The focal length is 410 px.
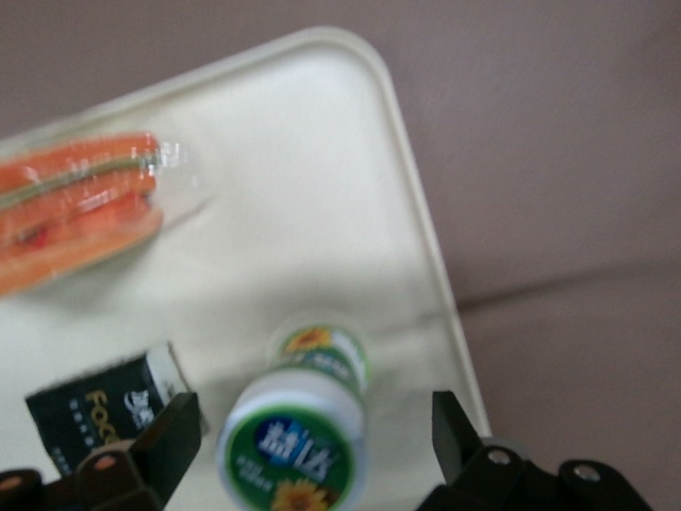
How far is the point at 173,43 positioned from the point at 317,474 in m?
0.212

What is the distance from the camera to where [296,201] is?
21.2 centimetres

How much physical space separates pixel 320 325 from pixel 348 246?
45 millimetres

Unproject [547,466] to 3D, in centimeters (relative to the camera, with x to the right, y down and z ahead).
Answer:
(11.1, 11.5, 22.2)

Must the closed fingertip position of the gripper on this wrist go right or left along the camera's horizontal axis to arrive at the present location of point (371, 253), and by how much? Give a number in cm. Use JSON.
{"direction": "right", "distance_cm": 2.3}

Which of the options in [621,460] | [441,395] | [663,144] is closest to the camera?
[441,395]

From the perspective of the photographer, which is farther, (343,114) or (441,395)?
(343,114)

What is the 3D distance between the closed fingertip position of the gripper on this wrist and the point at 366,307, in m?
0.070

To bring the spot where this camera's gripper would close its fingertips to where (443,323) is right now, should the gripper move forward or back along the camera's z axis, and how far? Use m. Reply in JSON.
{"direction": "forward", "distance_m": 0.058}

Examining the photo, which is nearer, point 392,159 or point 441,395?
point 441,395

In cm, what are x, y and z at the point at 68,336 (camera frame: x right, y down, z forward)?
(-15.7, 4.6, 23.0)

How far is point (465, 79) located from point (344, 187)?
3.15 inches

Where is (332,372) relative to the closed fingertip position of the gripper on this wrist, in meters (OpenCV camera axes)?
(0.005, -0.008, 0.006)

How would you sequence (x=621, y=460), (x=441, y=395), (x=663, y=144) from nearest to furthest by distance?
(x=441, y=395)
(x=663, y=144)
(x=621, y=460)

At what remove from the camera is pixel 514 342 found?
0.215 metres

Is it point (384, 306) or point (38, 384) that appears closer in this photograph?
point (384, 306)

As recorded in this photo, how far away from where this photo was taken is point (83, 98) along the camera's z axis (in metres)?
0.216

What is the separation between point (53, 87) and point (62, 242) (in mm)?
106

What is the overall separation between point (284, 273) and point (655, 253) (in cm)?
18.9

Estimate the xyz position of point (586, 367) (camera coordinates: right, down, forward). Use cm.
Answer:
(12.7, 5.9, 21.4)

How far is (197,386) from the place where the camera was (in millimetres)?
229

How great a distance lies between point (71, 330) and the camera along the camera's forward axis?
0.230m

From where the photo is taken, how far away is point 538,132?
0.201m

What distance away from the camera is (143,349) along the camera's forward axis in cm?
22.8

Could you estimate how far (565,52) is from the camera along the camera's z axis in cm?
19.6

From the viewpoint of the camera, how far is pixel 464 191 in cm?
20.8
